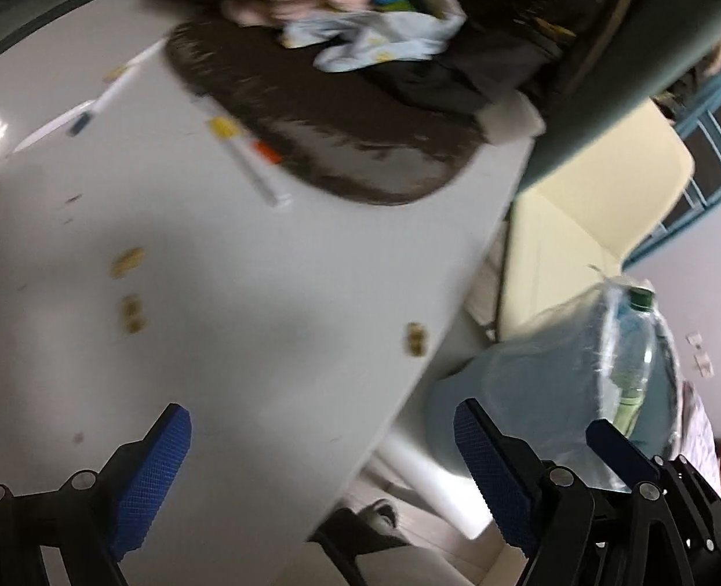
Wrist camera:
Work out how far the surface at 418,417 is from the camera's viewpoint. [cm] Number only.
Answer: 53.1
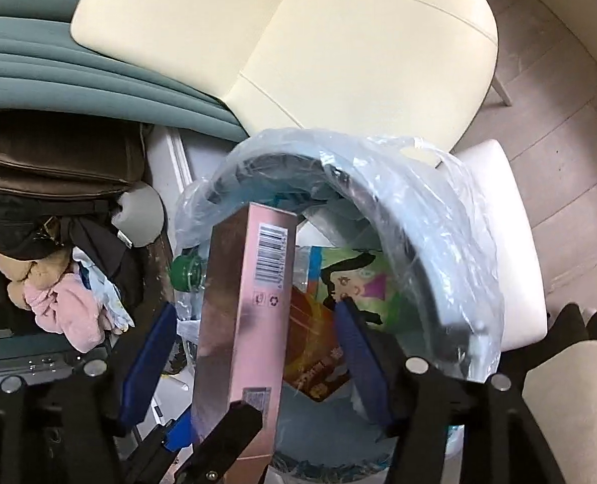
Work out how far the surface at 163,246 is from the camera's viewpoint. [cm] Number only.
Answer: 49.9
